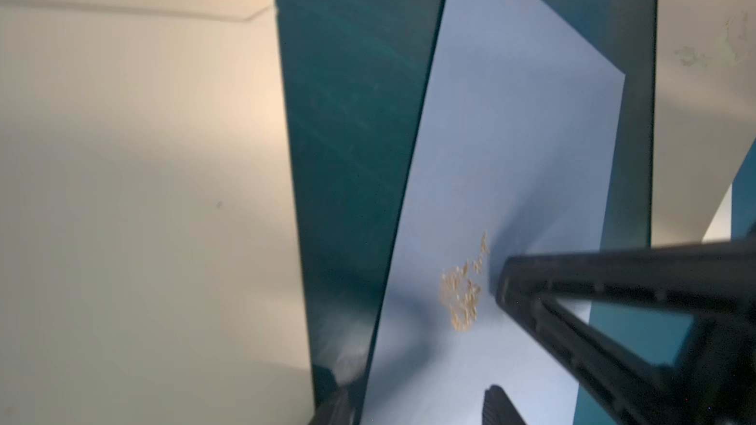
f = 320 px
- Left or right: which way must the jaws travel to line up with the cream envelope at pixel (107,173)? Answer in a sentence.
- The cream envelope at pixel (107,173) lies to the gripper's left.
